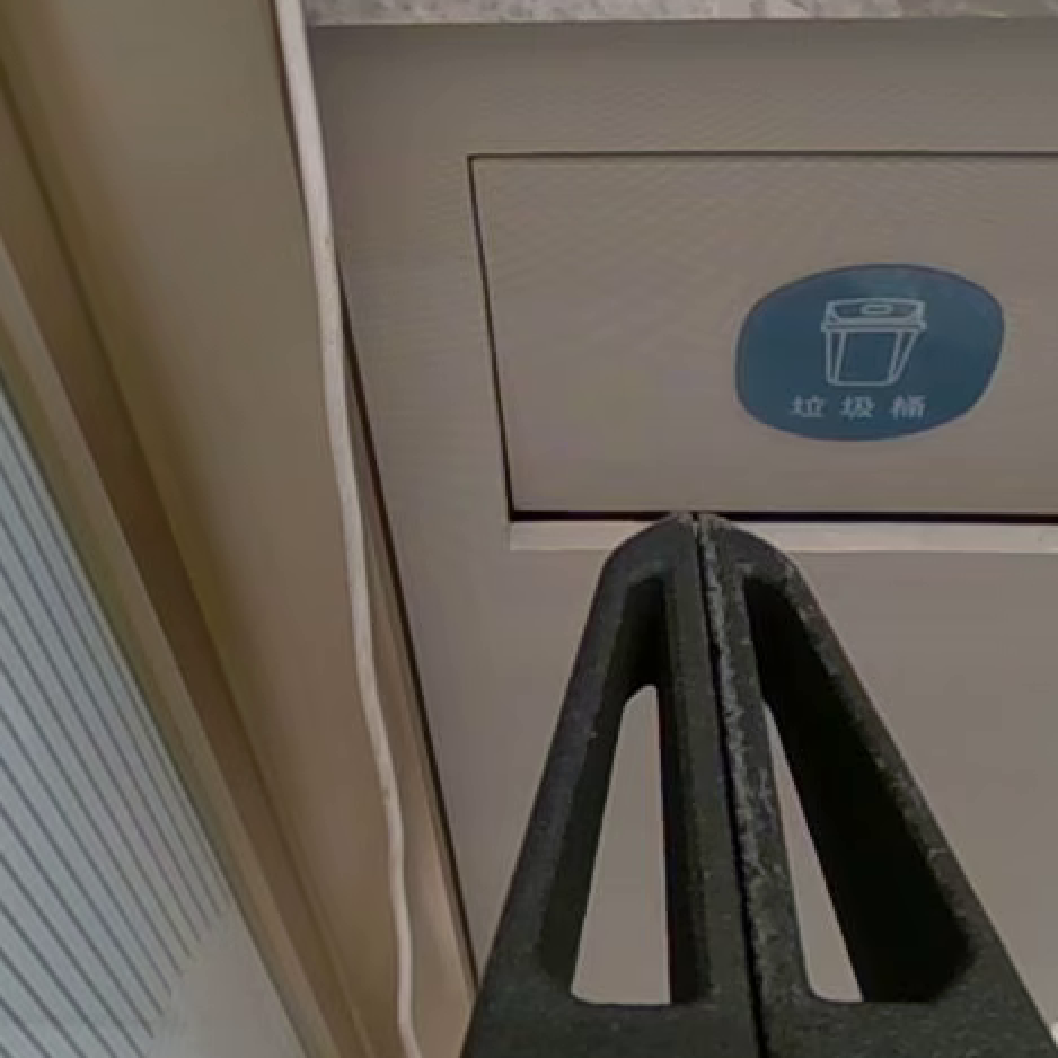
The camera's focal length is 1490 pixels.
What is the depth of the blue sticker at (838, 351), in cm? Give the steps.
Actual size ~ 10.0 cm
Edge pixels: (736, 351), (998, 351)
Size in the image = 998 - 736 = 262 px
Distance = focal length * actual size / size in the image = 1490 * 10.0 / 262 = 56.9 cm
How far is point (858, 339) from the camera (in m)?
0.56
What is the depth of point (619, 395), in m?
0.59
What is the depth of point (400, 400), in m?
0.58
